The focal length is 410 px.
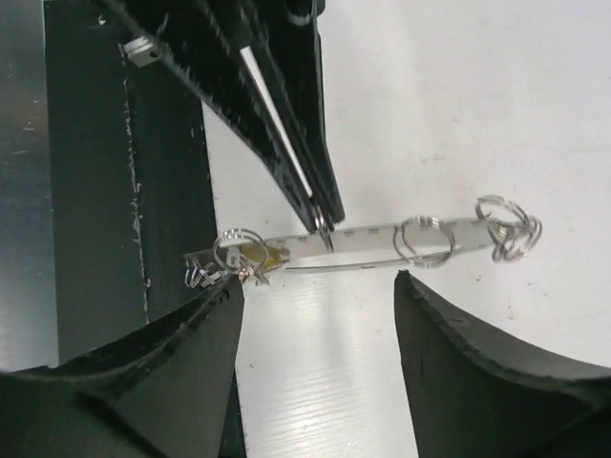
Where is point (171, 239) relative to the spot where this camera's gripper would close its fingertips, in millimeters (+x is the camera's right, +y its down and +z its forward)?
(-113, -10, 188)

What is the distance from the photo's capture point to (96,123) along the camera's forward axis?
1.159 ft

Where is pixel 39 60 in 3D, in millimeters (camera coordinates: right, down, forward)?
(-229, -145, 363)

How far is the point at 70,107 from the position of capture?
355mm

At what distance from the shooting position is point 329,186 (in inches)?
5.80

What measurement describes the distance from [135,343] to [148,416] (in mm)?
22

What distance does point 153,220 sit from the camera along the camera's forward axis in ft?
1.12

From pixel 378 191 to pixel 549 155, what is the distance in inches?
6.73

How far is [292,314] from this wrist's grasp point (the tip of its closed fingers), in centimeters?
18.8

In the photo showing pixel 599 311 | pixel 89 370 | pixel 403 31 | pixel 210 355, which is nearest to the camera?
pixel 89 370

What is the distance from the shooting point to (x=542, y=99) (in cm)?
39.0

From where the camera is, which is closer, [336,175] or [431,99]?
[336,175]

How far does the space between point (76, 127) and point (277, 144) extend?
295mm

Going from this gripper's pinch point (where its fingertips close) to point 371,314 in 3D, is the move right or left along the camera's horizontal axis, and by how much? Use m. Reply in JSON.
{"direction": "right", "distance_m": 0.050}

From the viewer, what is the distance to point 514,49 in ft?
1.31

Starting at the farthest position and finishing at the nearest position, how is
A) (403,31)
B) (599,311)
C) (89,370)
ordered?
(403,31), (599,311), (89,370)

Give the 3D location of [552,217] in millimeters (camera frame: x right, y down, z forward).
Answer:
(225, -11, 364)

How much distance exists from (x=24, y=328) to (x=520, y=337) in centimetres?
39.6

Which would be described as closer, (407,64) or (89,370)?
(89,370)

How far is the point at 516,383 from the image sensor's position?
55mm

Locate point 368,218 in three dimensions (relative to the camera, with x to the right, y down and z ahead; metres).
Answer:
(0.054, -0.009, 0.352)

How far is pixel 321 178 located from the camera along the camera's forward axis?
143 mm

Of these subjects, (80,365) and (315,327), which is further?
(315,327)

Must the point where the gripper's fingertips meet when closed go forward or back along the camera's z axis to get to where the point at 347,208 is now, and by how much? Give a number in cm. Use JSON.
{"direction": "forward", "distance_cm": 20.3}

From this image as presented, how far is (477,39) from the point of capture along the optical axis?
1.309 feet

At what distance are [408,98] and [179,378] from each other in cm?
35.5

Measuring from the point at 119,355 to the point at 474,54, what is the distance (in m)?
0.42
